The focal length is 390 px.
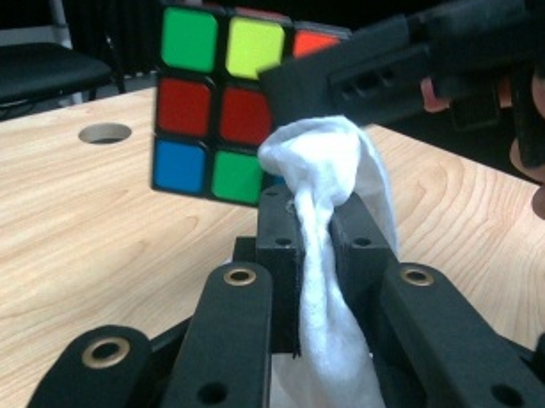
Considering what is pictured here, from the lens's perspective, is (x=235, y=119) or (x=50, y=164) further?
(x=50, y=164)

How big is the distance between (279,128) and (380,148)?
325 millimetres

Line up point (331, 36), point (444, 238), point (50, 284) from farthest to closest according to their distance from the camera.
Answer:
point (444, 238)
point (50, 284)
point (331, 36)

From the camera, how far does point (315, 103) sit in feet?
0.338

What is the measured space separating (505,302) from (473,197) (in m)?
0.127

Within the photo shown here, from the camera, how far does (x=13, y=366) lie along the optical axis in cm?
17.9

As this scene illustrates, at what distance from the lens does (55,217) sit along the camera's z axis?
0.269 meters

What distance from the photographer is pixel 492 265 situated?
0.878 ft

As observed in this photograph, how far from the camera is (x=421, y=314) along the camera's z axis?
0.203 ft

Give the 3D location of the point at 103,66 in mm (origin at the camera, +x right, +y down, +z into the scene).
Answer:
(-472, -386, 1073)

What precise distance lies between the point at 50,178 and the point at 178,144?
0.799 ft

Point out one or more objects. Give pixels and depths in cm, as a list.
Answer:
- cube [205,107]: 11.3 cm
- bunched white wipe [325,164]: 9.2 cm

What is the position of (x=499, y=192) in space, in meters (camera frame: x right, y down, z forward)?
(0.209, -0.011, 0.354)

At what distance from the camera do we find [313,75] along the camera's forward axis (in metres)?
0.101

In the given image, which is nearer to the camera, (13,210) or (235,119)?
(235,119)

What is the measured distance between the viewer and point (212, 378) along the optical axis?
0.166 ft

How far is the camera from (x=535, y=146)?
10.8 cm

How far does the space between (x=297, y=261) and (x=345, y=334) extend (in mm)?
17
